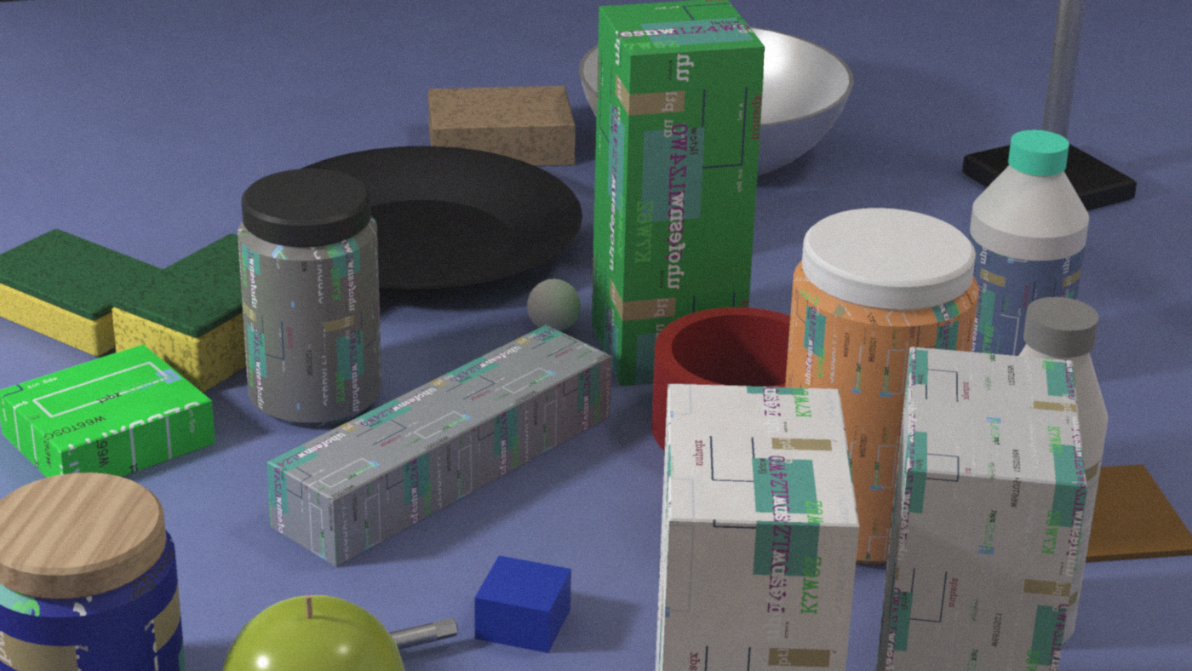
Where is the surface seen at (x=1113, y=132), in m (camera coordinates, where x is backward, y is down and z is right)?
(-1.482, -0.140, 0.357)

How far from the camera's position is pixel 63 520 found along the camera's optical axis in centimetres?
87.1

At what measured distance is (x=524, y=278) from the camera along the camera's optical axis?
127.2 centimetres

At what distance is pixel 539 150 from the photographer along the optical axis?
140.5 cm

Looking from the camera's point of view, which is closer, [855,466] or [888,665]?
[888,665]

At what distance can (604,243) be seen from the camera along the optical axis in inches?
46.08

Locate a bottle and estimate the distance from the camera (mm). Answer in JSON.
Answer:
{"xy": [1025, 240], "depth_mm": 1124}

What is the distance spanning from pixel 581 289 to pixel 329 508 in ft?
1.012

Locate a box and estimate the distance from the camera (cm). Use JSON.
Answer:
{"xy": [437, 444], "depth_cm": 103.7}

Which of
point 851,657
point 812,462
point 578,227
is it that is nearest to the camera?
point 812,462

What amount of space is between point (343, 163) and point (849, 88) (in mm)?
328

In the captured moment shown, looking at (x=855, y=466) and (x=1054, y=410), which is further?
(x=855, y=466)

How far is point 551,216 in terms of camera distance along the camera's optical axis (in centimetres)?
131.2

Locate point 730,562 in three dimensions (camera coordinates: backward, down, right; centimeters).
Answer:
(-79.0, 8.3, 4.9)

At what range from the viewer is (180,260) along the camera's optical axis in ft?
3.917

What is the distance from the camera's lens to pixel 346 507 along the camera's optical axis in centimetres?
100.1

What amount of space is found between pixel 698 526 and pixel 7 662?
295 millimetres

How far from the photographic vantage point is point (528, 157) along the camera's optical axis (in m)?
1.407

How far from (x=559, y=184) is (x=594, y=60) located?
0.436ft
